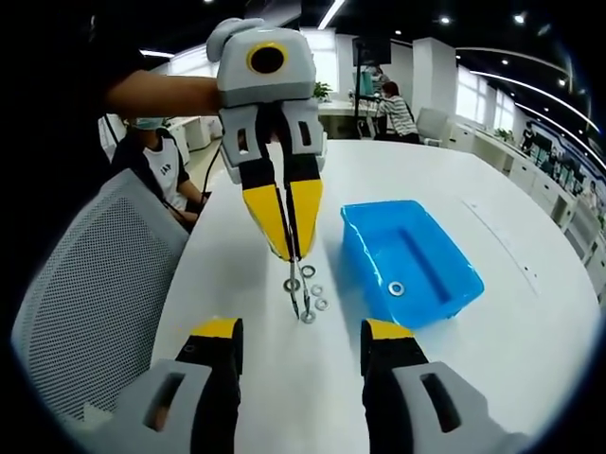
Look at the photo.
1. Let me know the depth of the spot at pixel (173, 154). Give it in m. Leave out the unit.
0.680
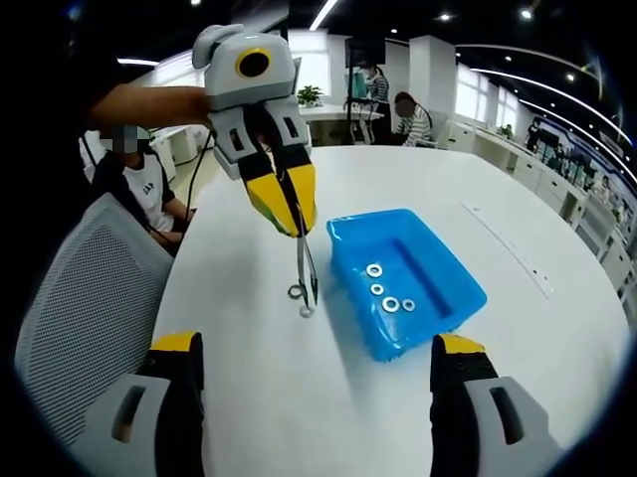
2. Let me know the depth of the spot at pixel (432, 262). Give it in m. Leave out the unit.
0.232
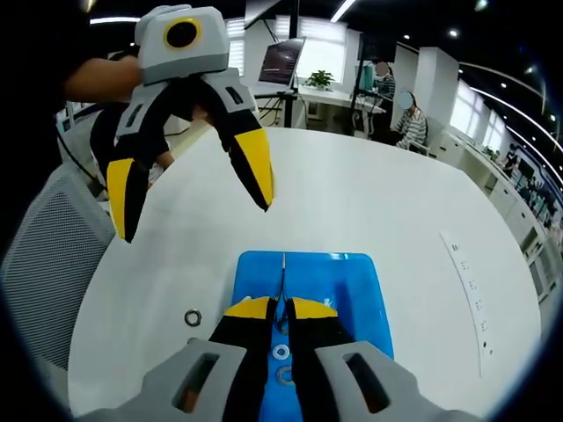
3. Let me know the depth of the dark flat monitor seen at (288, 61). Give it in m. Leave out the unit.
0.548
